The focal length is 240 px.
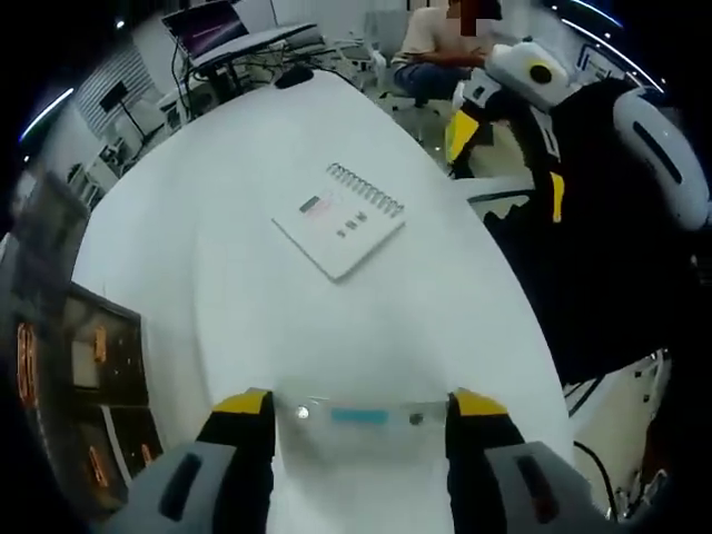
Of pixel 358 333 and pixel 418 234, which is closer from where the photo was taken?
pixel 358 333

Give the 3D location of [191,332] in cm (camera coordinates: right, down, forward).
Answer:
(-17.1, 5.1, 18.9)

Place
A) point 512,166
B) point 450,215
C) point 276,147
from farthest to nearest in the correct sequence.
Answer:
point 512,166 → point 276,147 → point 450,215

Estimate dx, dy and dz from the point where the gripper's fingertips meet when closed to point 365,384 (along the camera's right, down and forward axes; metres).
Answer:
(0.006, 0.028, 0.042)

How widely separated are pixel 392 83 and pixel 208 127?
117.3cm

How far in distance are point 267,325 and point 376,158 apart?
21.9 cm

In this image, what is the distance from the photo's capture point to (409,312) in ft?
0.607

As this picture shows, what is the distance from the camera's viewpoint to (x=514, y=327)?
0.565ft

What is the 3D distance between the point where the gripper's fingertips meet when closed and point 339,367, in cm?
5.3

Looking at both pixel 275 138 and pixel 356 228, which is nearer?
pixel 356 228

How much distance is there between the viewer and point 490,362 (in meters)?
0.164

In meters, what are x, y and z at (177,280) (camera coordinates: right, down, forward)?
(-0.213, -0.001, 0.212)

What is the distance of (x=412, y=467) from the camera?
0.453ft

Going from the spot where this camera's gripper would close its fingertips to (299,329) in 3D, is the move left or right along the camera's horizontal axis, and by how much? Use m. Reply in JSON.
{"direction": "left", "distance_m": 0.047}

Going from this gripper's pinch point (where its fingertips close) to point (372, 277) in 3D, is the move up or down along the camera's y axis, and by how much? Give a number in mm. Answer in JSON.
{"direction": "up", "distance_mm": 54}

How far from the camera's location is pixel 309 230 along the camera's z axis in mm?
209

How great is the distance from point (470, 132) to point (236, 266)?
239 millimetres

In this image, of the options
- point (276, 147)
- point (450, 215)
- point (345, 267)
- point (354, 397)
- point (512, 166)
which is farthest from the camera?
point (512, 166)

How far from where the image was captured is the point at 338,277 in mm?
194

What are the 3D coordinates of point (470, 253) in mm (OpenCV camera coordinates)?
(102, -27, 200)

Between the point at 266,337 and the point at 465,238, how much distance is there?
0.664 ft

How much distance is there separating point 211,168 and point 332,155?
0.199 metres

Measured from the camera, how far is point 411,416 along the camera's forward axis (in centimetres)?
15.5

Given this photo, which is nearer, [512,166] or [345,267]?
[345,267]

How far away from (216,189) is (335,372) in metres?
0.279

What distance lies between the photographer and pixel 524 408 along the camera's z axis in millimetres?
145

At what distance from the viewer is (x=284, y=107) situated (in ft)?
1.098
